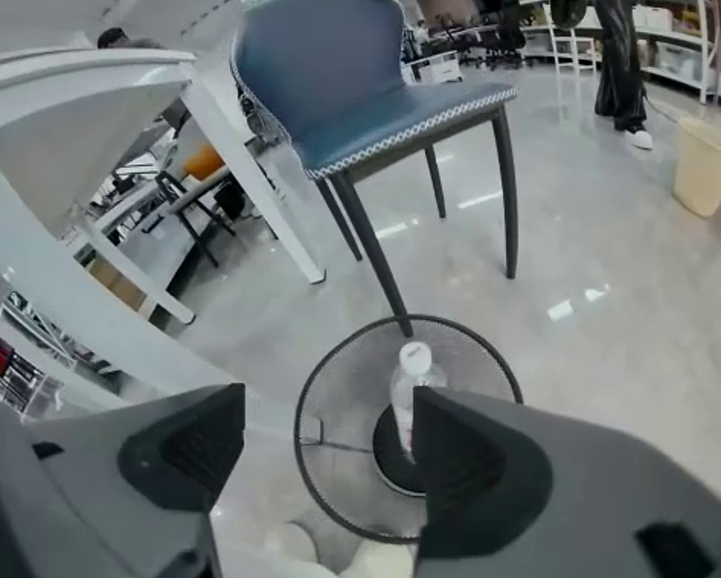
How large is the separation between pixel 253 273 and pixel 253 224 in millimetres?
603

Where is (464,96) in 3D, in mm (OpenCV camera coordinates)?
(163, -275, 267)

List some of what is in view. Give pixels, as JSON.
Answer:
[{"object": "bin", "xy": [304, 443]}, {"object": "bottle", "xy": [409, 389]}]

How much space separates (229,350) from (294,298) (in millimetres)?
312

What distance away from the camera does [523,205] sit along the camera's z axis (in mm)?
676

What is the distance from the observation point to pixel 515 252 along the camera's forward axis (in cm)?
49.1

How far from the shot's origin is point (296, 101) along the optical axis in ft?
1.471

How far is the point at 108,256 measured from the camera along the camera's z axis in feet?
1.939

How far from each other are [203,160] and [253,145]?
4.776 m

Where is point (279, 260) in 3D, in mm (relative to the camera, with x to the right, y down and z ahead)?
(-368, -133, 1005)

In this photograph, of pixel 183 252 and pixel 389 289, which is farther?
pixel 183 252

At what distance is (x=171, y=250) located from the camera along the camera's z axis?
1.160m

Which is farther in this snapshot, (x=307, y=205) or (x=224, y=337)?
(x=307, y=205)

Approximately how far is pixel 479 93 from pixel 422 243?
0.485m

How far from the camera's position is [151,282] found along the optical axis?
0.773 metres

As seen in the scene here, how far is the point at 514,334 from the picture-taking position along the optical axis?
467mm

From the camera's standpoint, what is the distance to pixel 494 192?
76.4 centimetres

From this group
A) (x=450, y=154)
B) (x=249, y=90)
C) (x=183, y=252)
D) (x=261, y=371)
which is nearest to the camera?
(x=249, y=90)
